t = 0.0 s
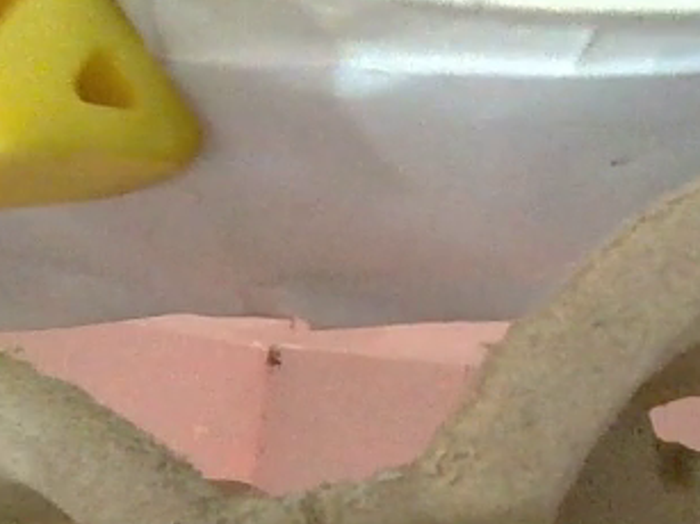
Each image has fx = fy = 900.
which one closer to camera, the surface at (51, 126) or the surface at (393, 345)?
surface at (51, 126)
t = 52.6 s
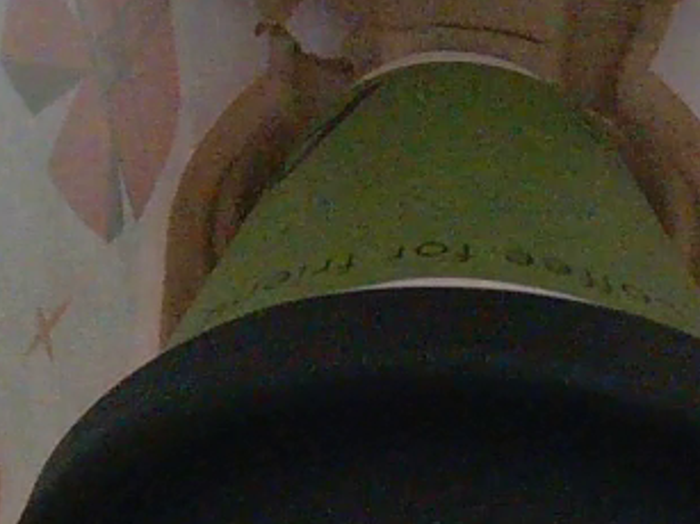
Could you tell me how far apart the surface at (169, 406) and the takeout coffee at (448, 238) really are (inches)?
1.3
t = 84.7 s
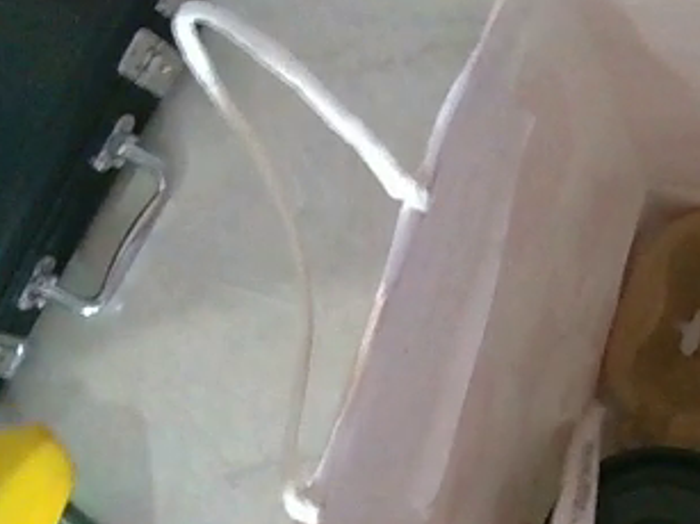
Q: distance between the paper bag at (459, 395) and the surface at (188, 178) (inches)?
14.0
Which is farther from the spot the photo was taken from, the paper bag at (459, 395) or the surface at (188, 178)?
surface at (188, 178)
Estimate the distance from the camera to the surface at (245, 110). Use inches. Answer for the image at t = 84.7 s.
21.6
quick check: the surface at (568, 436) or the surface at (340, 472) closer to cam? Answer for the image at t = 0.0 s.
surface at (568, 436)
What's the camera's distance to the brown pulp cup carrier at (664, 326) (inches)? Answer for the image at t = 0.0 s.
2.3
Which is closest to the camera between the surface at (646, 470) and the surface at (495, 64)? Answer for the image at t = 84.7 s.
surface at (495, 64)
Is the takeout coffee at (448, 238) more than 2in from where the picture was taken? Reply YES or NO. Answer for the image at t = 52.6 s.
YES.
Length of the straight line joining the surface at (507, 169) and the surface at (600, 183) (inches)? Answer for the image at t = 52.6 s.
0.6
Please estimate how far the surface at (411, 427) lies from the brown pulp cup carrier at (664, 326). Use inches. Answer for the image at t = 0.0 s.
10.4
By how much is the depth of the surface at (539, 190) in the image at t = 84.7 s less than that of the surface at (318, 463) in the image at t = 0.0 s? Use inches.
2.4
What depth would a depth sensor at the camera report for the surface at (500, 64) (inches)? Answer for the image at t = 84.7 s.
8.3
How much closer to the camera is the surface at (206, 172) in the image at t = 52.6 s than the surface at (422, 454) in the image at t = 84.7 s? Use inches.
2.2
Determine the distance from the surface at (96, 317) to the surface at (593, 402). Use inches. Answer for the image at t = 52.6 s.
6.4
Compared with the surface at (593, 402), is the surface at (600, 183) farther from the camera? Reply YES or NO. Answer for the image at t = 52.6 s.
YES.
